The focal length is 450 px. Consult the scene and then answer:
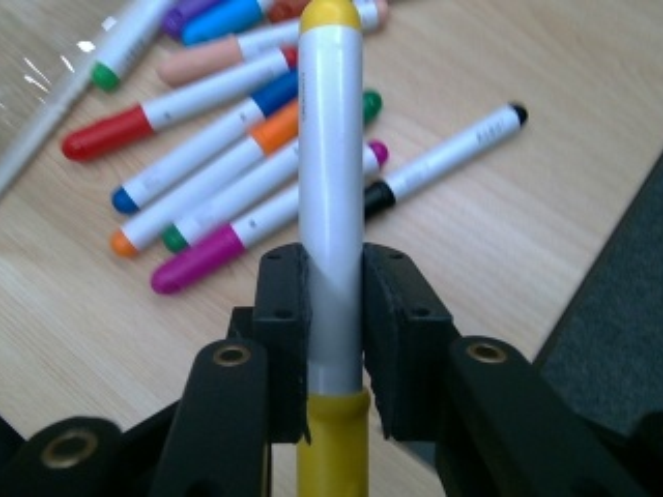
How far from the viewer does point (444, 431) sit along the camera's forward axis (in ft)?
0.247

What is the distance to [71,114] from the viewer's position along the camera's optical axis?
0.240 meters

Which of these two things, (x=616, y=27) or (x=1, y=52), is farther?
(x=616, y=27)

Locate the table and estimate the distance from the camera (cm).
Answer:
(581,270), 23.8 cm

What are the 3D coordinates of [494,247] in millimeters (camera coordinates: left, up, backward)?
(-82, 0, -238)

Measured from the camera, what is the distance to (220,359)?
0.227 ft

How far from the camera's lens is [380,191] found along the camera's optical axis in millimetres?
231

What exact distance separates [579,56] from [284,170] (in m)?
0.186

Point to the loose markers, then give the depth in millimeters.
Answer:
(239, 177), 230 millimeters

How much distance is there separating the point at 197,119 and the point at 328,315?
0.184 meters

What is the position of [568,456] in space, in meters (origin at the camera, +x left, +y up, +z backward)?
(-0.027, -0.024, -0.053)

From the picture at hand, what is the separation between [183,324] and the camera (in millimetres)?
215

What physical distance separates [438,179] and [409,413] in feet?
0.608

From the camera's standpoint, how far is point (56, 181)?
0.229 meters

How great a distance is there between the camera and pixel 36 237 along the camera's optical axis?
8.69 inches

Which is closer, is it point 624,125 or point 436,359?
point 436,359

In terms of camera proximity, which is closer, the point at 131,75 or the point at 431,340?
the point at 431,340

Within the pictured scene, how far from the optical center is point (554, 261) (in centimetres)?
23.8

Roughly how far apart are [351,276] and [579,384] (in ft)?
2.967
